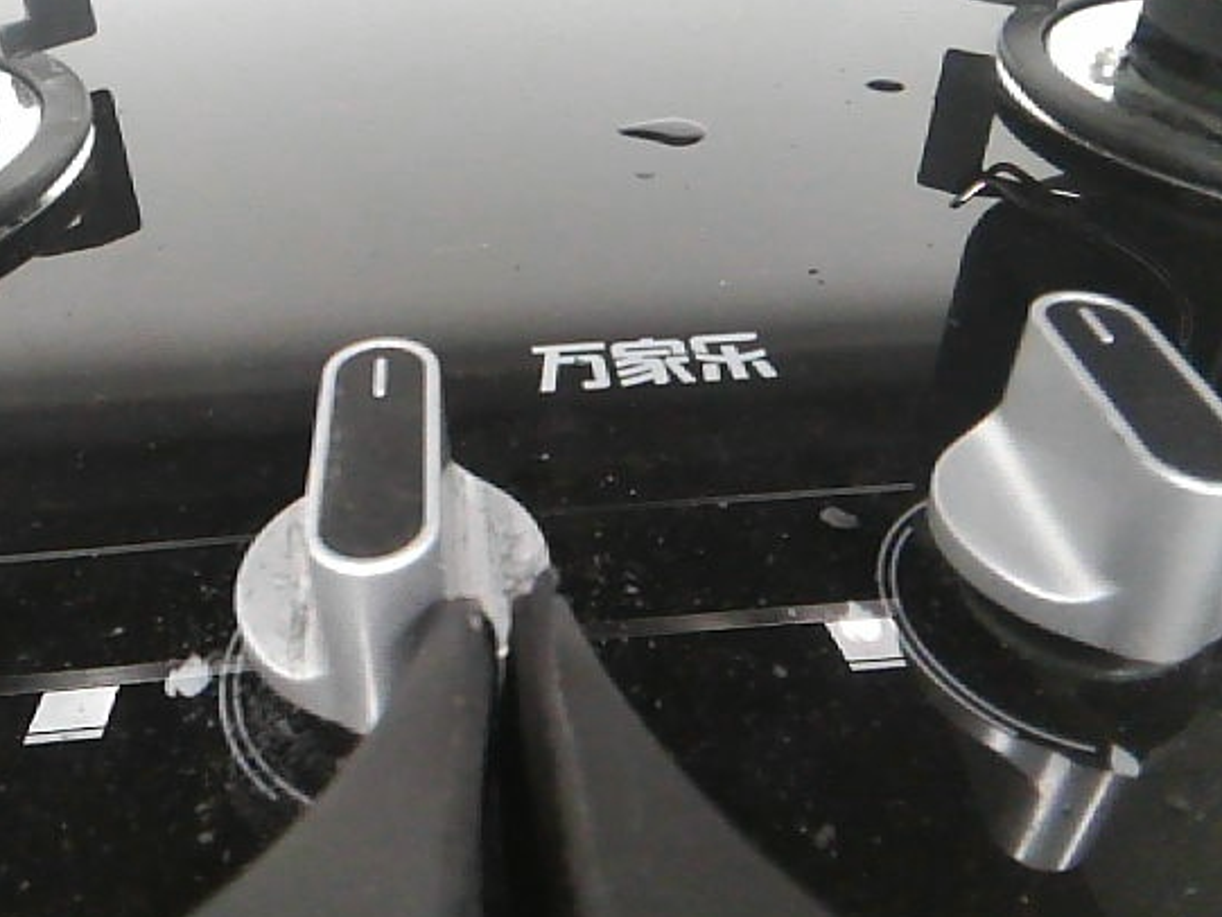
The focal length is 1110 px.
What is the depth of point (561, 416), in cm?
21.0
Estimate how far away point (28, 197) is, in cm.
27.4
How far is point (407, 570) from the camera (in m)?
0.125
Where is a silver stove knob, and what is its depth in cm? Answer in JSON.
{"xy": [394, 531], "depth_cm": 12.8}
